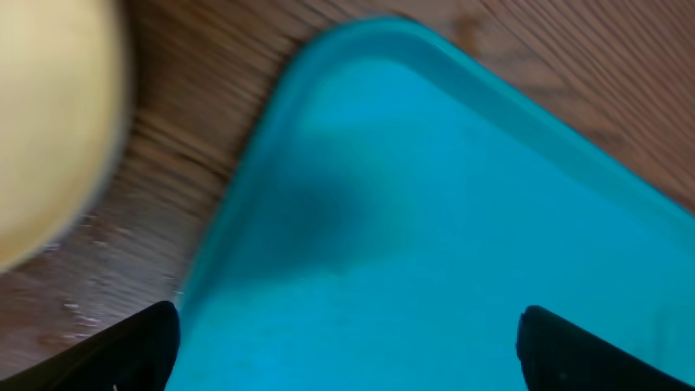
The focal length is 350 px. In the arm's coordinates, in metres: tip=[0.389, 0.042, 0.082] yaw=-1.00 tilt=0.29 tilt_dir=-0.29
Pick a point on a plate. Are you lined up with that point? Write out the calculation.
Plate: pixel (45, 120)
Spot straight below the gripper: (309, 217)
Error right in the image ≈ -0.104 m
Error up in the image ≈ 0.049 m
Image right, in the arm's axes = (cos(yaw), sin(yaw)) = (cos(-1.00), sin(-1.00)) = (0.540, -0.841)
Image up, in the arm's axes = (-sin(yaw), cos(yaw)) = (0.841, 0.540)
Move = error right * image right + error up * image up = -0.104 * (0.540, -0.841) + 0.049 * (0.841, 0.540) = (-0.015, 0.114) m
Goal = tip + move = (0.389, 0.042) + (-0.015, 0.114) = (0.374, 0.156) m
Distance to move = sqrt((-0.015)^2 + 0.114^2) = 0.115 m
Lined up (within 0.02 m)? 0.115 >= 0.02, so no
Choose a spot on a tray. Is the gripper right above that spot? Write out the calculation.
Tray: pixel (456, 206)
Spot straight below the gripper: (309, 217)
Error right in the image ≈ 0.082 m
Error up in the image ≈ 0.001 m
Image right, in the arm's axes = (cos(yaw), sin(yaw)) = (cos(-1.00), sin(-1.00)) = (0.540, -0.841)
Image up, in the arm's axes = (-sin(yaw), cos(yaw)) = (0.841, 0.540)
Move = error right * image right + error up * image up = 0.082 * (0.540, -0.841) + 0.001 * (0.841, 0.540) = (0.045, -0.068) m
Goal = tip + move = (0.389, 0.042) + (0.045, -0.068) = (0.434, -0.026) m
Distance to move = sqrt(0.045^2 + (-0.068)^2) = 0.082 m
Lined up (within 0.02 m)? 0.082 >= 0.02, so no
